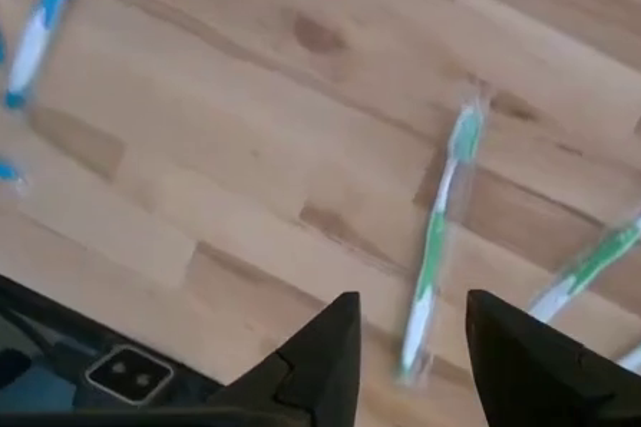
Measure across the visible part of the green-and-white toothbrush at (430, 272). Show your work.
Real size ≈ 19.4 cm
Opposite edges: (403, 379), (474, 99)
Size in pixels = sqrt((474 - 403)^2 + (379 - 99)^2) = 289 px
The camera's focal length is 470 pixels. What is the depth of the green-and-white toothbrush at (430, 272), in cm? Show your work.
Distance from the camera = focal length * real size / size in pixels = 470 * 19.4 / 289 = 31.6 cm
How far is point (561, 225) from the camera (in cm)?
29.8
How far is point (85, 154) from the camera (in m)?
0.315
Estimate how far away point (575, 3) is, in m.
0.275
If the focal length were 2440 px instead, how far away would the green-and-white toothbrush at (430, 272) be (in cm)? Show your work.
Distance from the camera = focal length * real size / size in pixels = 2440 * 19.4 / 289 = 163.8 cm
